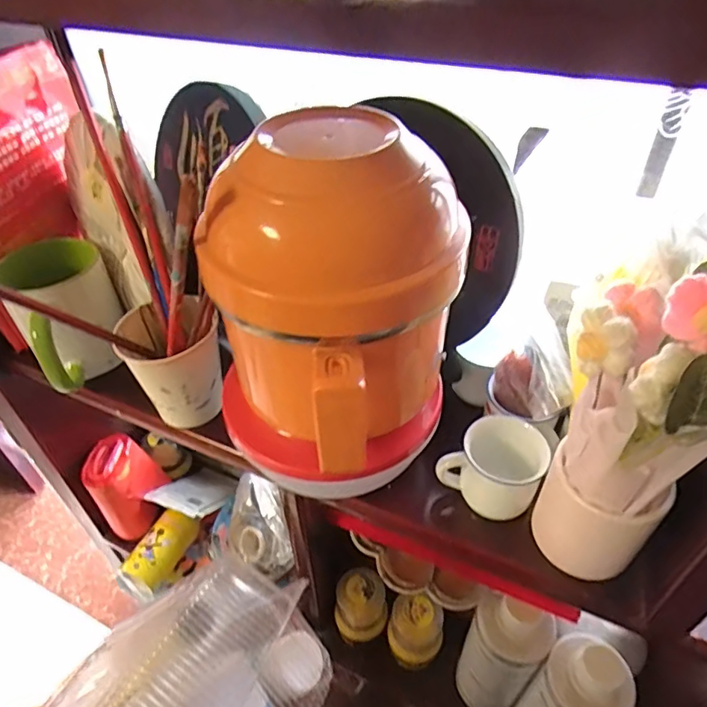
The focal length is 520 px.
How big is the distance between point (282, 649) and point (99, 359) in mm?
289

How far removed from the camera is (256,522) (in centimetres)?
55.1

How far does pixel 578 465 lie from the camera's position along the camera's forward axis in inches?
10.97

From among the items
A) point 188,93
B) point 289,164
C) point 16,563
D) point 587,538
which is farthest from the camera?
point 16,563

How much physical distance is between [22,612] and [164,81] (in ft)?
5.189

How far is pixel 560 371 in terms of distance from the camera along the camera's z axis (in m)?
0.336

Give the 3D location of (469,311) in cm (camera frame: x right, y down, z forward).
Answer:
(8.3, -3.0, 36.9)

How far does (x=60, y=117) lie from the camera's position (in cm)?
45.2

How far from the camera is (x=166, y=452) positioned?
2.211ft

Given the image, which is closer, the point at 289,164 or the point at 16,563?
the point at 289,164

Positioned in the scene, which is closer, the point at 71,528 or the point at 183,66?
the point at 183,66

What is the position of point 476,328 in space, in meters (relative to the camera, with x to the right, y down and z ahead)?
(0.089, -0.018, 0.375)

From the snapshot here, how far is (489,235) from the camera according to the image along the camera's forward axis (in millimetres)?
339

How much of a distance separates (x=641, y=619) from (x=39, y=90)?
58.4cm

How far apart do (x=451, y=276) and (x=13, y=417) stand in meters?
0.496

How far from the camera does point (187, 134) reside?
0.426 metres

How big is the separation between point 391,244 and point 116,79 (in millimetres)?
271

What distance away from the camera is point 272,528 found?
51.0 cm

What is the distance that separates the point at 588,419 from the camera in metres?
0.264

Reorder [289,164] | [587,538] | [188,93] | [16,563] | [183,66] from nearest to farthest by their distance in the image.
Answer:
[289,164] → [587,538] → [183,66] → [188,93] → [16,563]

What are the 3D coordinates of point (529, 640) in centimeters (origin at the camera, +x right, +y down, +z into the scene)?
(13.7, 22.4, 40.5)

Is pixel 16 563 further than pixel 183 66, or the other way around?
pixel 16 563

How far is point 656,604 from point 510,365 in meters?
0.164
